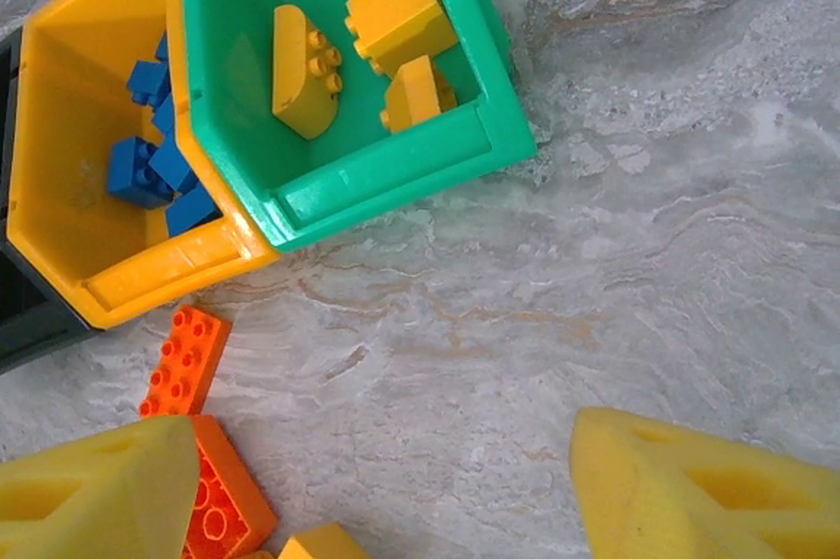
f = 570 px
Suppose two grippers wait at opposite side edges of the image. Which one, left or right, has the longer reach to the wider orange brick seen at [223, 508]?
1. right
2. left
1
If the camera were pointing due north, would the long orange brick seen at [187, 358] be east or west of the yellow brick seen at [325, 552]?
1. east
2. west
2
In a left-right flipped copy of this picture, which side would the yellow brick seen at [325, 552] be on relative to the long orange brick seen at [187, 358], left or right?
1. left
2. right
1
